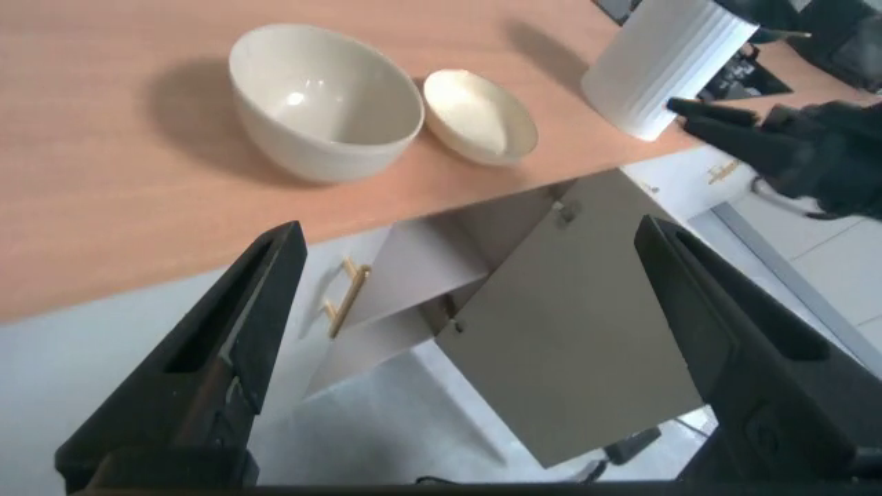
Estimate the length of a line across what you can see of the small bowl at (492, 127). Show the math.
Physical size ≈ 13.7 cm
Endpoints: (423, 86), (531, 151)
Size in pixels = √((531 - 423)² + (151 - 86)²) = 126 px
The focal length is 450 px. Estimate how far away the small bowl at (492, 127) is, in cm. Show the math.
Depth = focal length · physical size / size in pixels = 450 · 13.7 / 126 = 48.9 cm
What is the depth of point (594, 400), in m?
0.84
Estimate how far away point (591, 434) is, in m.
0.87
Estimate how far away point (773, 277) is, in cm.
227.5
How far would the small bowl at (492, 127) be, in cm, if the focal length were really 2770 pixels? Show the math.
Depth = focal length · physical size / size in pixels = 2770 · 13.7 / 126 = 301.2 cm
